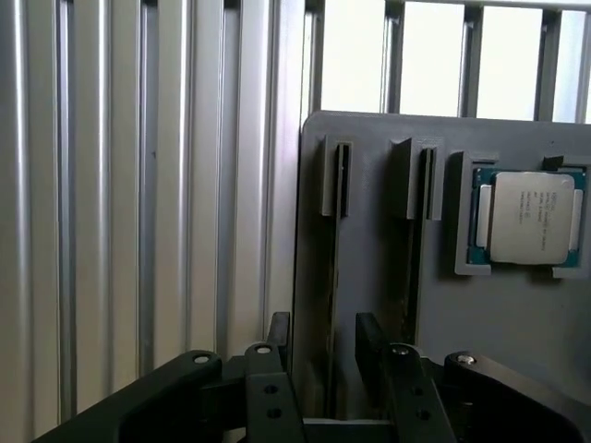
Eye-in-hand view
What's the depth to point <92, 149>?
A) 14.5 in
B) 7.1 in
B
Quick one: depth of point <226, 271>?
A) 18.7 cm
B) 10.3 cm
A
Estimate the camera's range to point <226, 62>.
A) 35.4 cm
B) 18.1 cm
B
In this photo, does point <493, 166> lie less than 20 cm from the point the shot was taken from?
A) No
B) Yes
B
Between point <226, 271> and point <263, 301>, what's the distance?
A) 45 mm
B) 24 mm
B
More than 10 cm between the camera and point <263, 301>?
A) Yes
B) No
A
